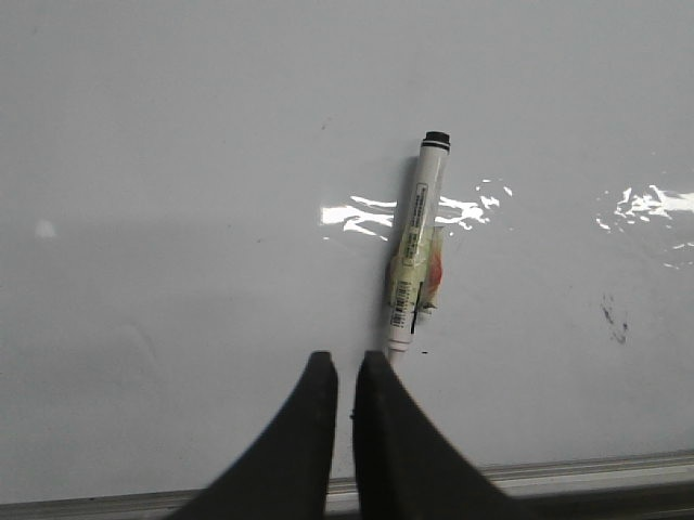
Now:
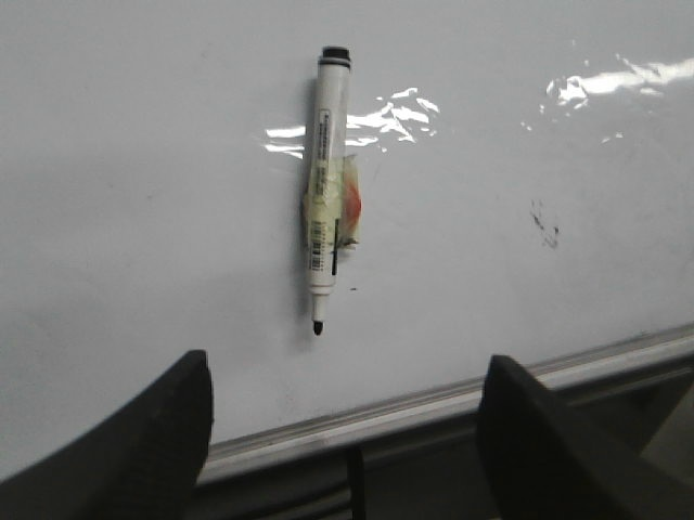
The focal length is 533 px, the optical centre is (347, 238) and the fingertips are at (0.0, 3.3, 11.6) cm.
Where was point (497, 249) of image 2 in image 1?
[565, 336]
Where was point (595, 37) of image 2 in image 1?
[674, 152]
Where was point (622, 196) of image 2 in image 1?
[693, 303]
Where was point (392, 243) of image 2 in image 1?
[465, 314]
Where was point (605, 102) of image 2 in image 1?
[680, 212]
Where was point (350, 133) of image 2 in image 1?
[440, 208]
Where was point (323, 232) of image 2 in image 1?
[407, 292]
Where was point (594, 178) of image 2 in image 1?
[666, 281]
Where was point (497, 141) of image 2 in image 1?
[573, 233]
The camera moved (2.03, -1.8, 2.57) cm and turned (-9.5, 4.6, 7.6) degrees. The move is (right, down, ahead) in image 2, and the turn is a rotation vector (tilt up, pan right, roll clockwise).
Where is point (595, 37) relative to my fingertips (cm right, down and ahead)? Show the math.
In image 1: (674, 152)
Lens distortion: small, but there's too little parallax to triangulate reliably
Estimated depth ≈ 29.1 cm
Right of the camera ≈ 13.4 cm
Down from the camera ≈ -10.8 cm
Offset = (right, down, depth) - fingertips = (13.4, -10.8, 29.1) - (0.0, 3.3, 11.6) = (13.4, -14.1, 17.5) cm
Between the fingers? no
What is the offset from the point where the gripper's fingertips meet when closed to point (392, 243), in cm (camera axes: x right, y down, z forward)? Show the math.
In image 1: (465, 314)
Lens distortion: small
Without the rotation = (465, 314) rotated by (9.5, -4.6, -7.6) degrees = (423, 212)
Shift in x = 423 - 392 = 31 px
Pixels from centre = 423 - 347 = 76 px
Depth = (focal length · move right - pixels from centre · move ahead) / shift = (533 · 2.03 - 76 · 2.57) / 31 = (1081.99 - 195.32) / 31 = 886.67 / 31 = 28.6 cm
Right of the camera = (x - centre x) · depth / focal length = (392 - 347) · 28.6 / 533 = 2.4 cm
Down from the camera = (y - centre y) · depth / focal length = (243 - 238) · 28.6 / 533 = 0.3 cm
Offset = (right, down, depth) - fingertips = (2.4, 0.3, 28.6) - (0.0, 3.3, 11.6) = (2.4, -3.0, 17.0) cm
Between the fingers? no
